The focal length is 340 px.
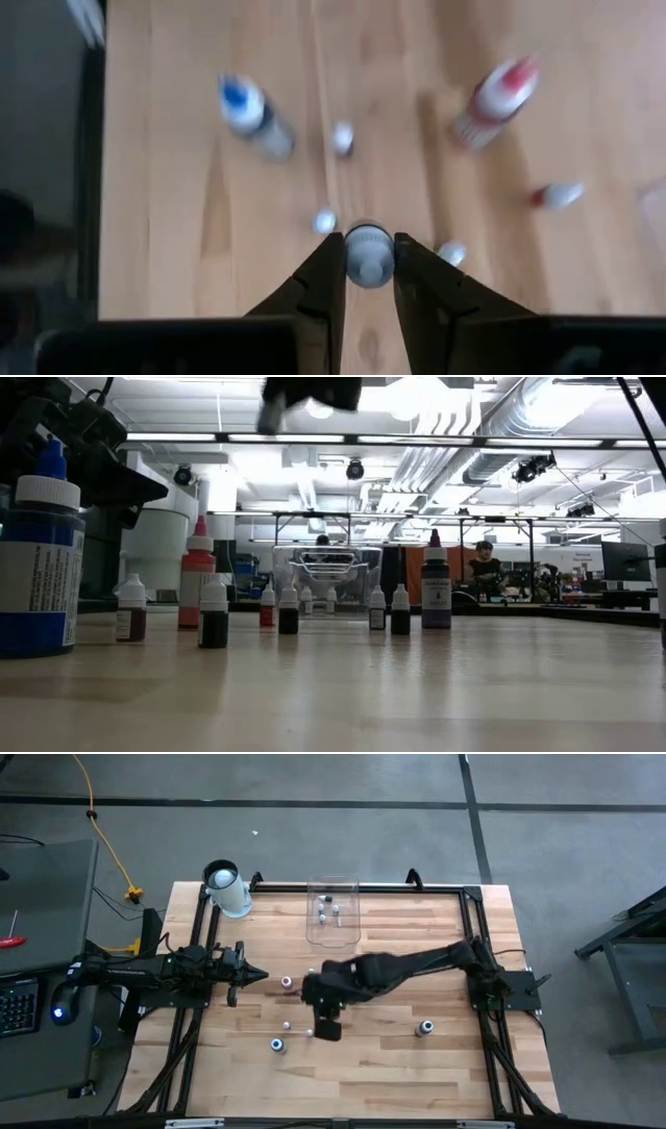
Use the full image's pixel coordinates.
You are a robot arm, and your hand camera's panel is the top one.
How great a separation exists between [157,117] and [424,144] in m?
0.265

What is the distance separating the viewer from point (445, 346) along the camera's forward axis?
6.2cm

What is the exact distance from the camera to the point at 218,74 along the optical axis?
0.341 meters

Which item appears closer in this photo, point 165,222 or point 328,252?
point 328,252

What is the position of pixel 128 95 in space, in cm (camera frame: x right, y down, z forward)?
(-21.6, -9.7, 34.8)

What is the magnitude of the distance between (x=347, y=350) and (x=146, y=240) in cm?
21.1

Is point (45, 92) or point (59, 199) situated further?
point (45, 92)

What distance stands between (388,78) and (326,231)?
6.25 inches

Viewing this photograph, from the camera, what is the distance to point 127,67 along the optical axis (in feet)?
1.162

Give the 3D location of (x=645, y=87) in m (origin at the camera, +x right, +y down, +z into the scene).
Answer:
(0.275, -0.089, 0.295)

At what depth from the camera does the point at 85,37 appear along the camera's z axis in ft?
1.190

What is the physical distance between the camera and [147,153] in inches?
13.15

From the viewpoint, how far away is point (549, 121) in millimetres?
299

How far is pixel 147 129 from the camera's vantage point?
0.339 meters

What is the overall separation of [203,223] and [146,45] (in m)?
0.205

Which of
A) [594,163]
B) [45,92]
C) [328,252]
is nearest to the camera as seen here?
[328,252]

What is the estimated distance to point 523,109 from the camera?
0.304 m

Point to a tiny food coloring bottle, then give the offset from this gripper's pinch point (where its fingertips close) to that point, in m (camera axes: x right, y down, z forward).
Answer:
[366, 253], offset (-0.001, 0.001, -0.010)
